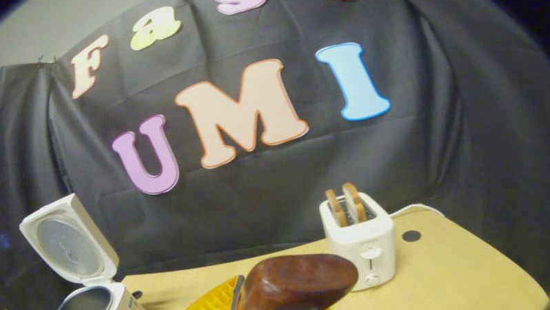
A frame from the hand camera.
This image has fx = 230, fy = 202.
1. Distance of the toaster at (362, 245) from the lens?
The toaster at (362, 245) sits about 13.0 in away.
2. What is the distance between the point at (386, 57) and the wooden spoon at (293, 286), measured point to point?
It's about 32.9 in.
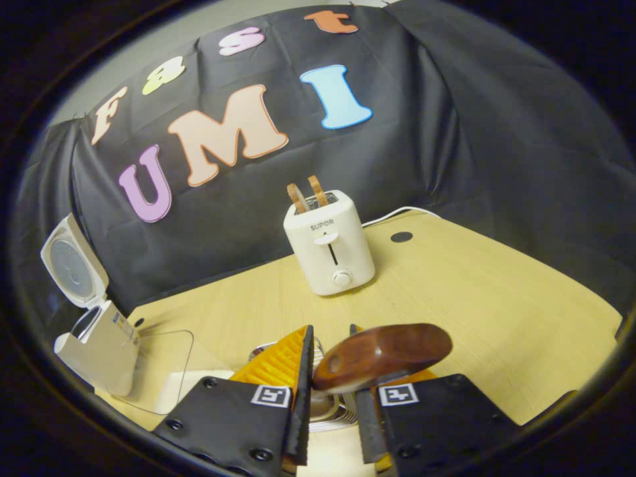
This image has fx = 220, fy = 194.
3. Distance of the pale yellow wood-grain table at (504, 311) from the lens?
The pale yellow wood-grain table at (504, 311) sits about 7.3 in away.
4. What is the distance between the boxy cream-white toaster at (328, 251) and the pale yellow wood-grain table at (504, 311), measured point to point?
It's about 11.0 in.
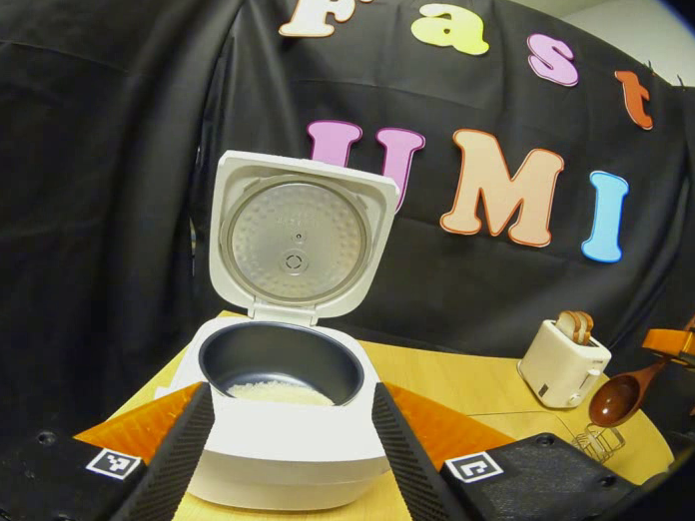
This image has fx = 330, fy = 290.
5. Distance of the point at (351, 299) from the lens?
The point at (351, 299) sits about 18.2 in away.
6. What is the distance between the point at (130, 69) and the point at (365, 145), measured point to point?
It's about 23.9 in.
